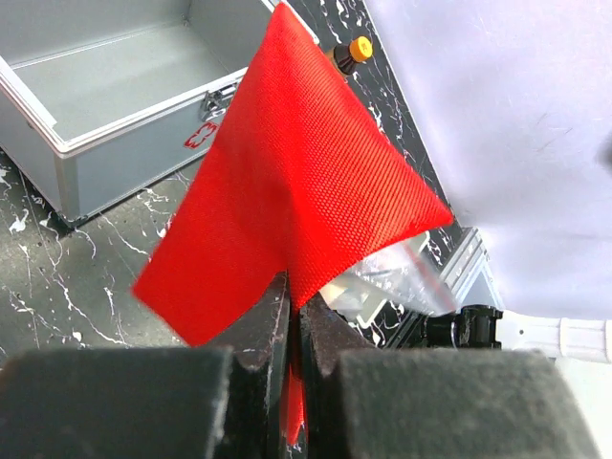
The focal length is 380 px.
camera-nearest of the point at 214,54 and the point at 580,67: the point at 214,54
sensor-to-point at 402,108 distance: 72 cm
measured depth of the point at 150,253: 39 cm
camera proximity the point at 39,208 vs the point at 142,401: the point at 142,401
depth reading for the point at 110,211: 37 cm
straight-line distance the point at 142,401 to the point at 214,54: 48 cm
